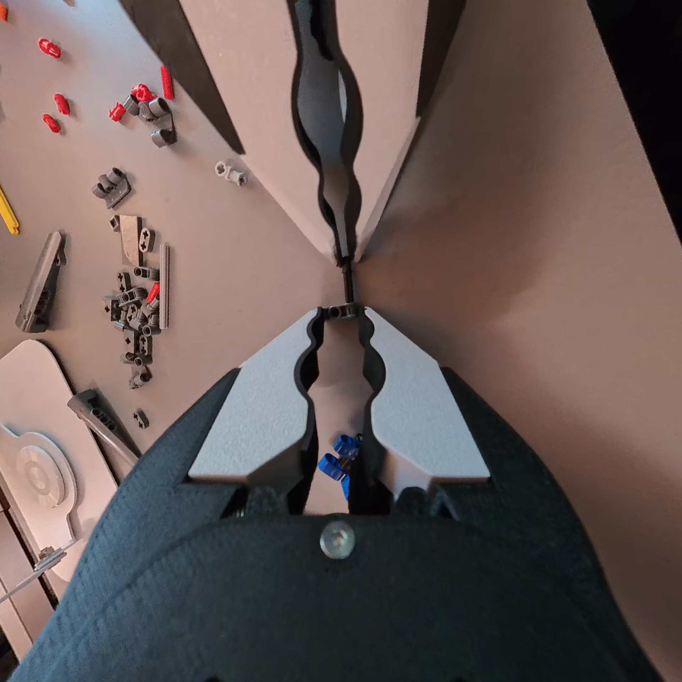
(1) Where along the depth axis is the grey connector at (340, 312), counting from the camera?
Solution: about 152 millimetres
(2) quick check: the spot at (381, 358) or the table at (517, 295) closer to cam?
Solution: the spot at (381, 358)
(3) How far off is the spot at (458, 433) from whoever took this picture?
Solution: about 72 millimetres
(4) Distance of the spot at (213, 284) from the lens?
Solution: about 181 millimetres
